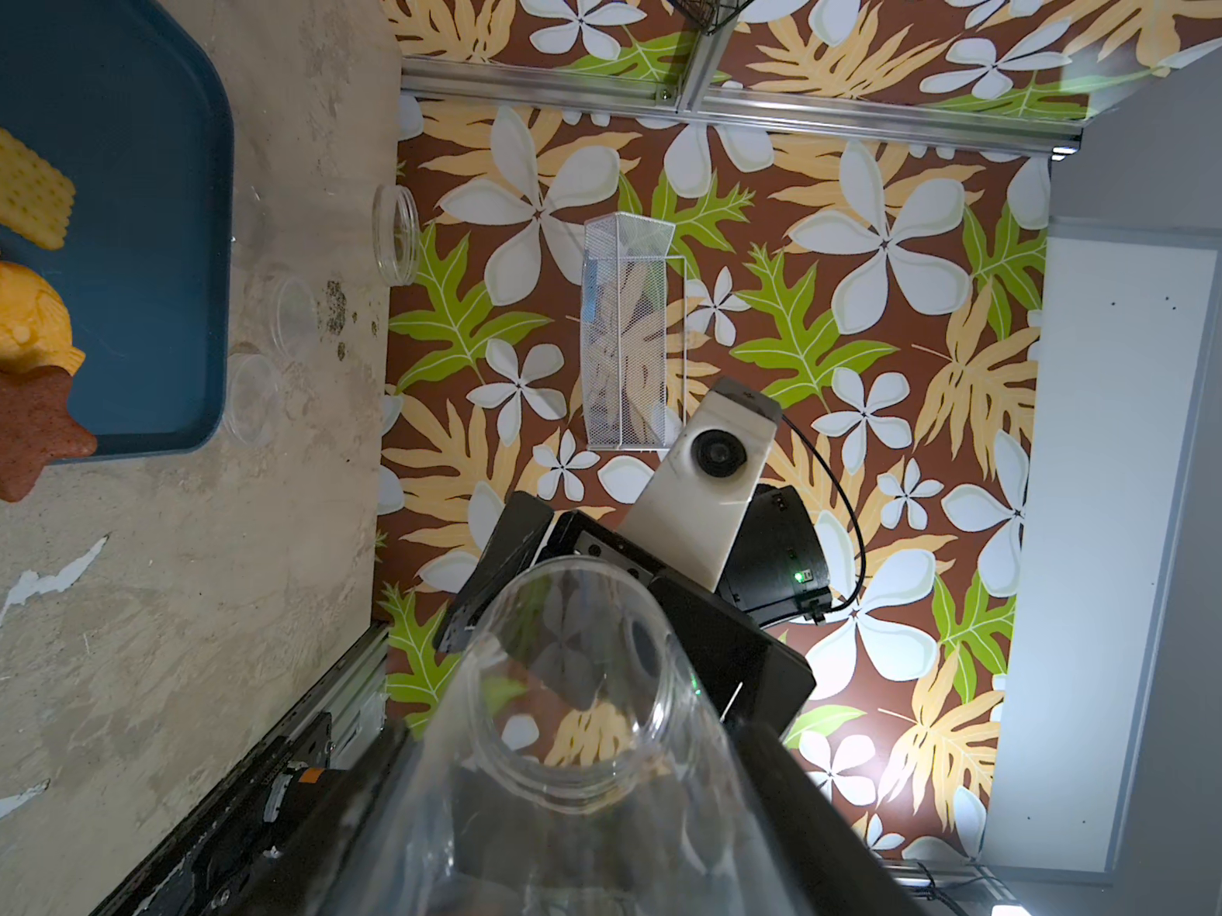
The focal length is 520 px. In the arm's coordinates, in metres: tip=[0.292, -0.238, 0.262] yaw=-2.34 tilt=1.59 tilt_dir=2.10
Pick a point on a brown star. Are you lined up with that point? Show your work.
Brown star: at (4, 419)
Going straight down, the gripper lands: left of the picture
Gap right in the picture ≈ -0.038 m (as if seen from straight overhead; perspective puts the point's pixel right of the landing spot)
Gap up in the picture ≈ -0.123 m
Picture right, in the arm's axes = (cos(yaw), sin(yaw)) = (cos(-2.34), sin(-2.34)) = (-0.696, -0.718)
Picture up, in the arm's axes = (-sin(yaw), cos(yaw)) = (0.718, -0.696)
Move = gap right × picture right + gap up × picture up = -0.038 × (-0.696, -0.718) + (-0.123) × (0.718, -0.696) = (-0.062, 0.113) m
Goal = tip + move = (0.292, -0.238) + (-0.062, 0.113) = (0.230, -0.125) m
Length of the move = √((-0.062)² + 0.113²) = 0.129 m
Lined up (within 0.02 m)? 0.129 ≥ 0.02, so no
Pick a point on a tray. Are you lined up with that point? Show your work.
Tray: at (155, 240)
Going straight down, the gripper lands: left of the picture
Gap right in the picture ≈ -0.025 m (as if seen from straight overhead; perspective puts the point's pixel right of the landing spot)
Gap up in the picture ≈ -0.258 m
Picture right, in the arm's axes = (cos(yaw), sin(yaw)) = (cos(-2.34), sin(-2.34)) = (-0.696, -0.718)
Picture up, in the arm's axes = (-sin(yaw), cos(yaw)) = (0.718, -0.696)
Move = gap right × picture right + gap up × picture up = -0.025 × (-0.696, -0.718) + (-0.258) × (0.718, -0.696) = (-0.168, 0.198) m
Goal = tip + move = (0.292, -0.238) + (-0.168, 0.198) = (0.124, -0.040) m
Length of the move = √((-0.168)² + 0.198²) = 0.260 m
Lined up (within 0.02 m)? 0.260 ≥ 0.02, so no
